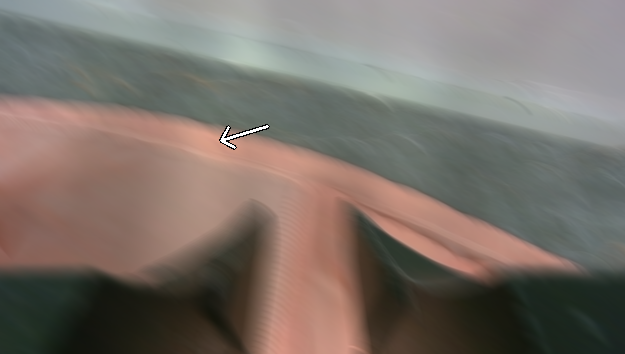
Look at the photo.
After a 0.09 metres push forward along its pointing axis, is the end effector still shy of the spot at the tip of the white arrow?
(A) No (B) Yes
A
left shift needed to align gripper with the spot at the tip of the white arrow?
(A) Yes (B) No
A
